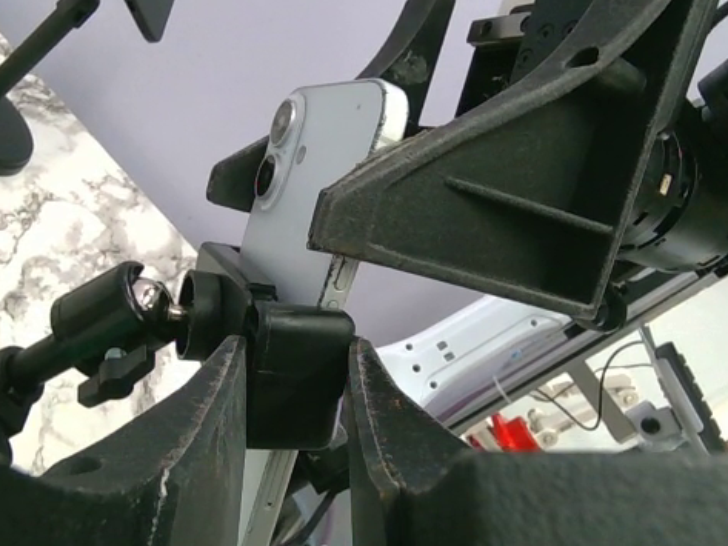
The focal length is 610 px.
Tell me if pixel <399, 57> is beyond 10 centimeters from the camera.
Yes

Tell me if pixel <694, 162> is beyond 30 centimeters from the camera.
No

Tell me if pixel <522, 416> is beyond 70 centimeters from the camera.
Yes

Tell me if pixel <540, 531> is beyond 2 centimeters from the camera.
Yes

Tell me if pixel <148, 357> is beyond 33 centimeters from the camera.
No

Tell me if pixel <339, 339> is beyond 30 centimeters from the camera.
No

